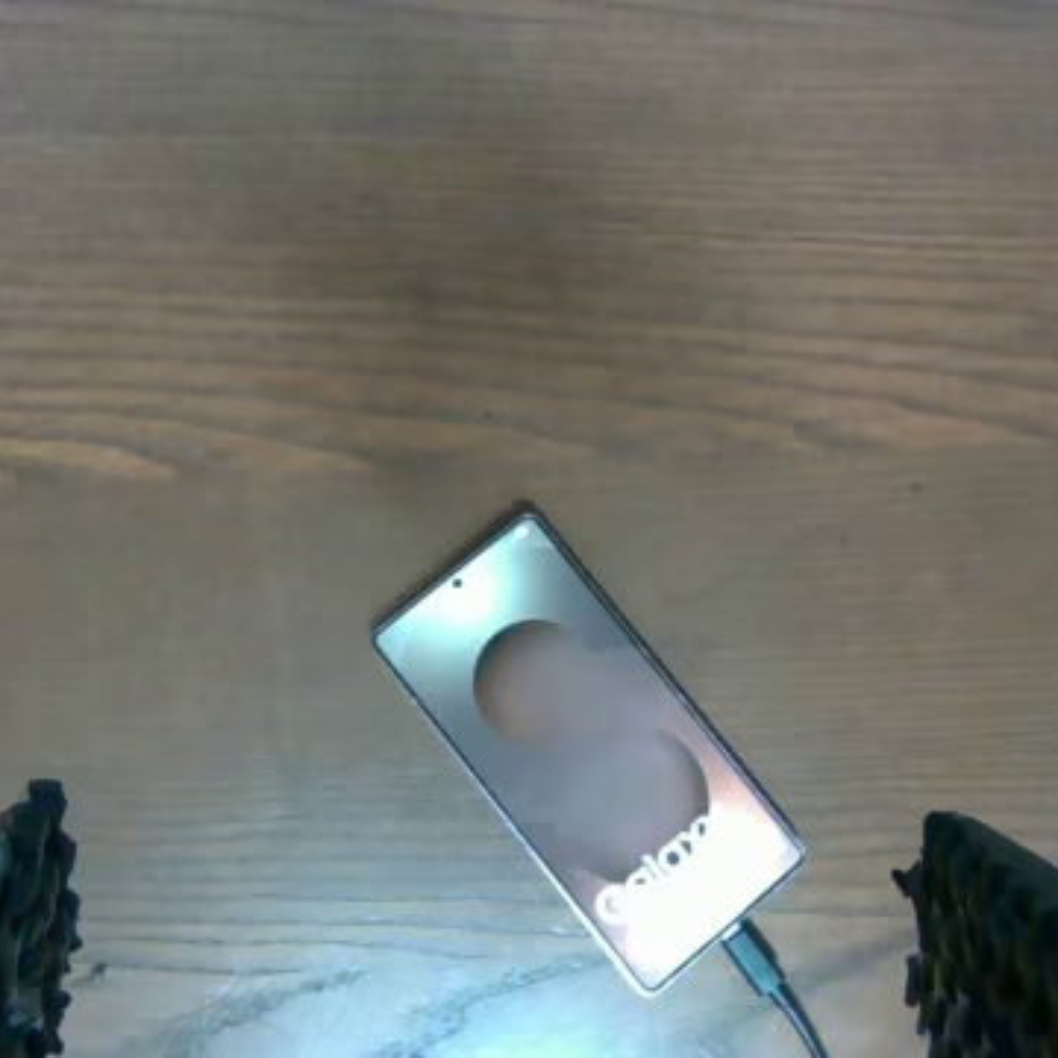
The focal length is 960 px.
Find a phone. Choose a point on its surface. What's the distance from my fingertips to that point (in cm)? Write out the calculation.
Where the fingertips would meet: pixel (507, 867), depth ≈ 9.5 cm
Phone: pixel (624, 794), depth ≈ 34.7 cm
Forward = object depth - fingertip depth = 34.7 - 9.5 = 25.2 cm
Right of the fingertips ≈ 4.0 cm
Down from the fingertips ≈ 6.3 cm
Total distance = √(forward² + right² + down²) = √(25.2² + 4.0² + 6.3²) = 26.3 cm
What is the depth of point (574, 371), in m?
0.38
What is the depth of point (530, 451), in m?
0.37
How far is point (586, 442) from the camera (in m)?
0.38
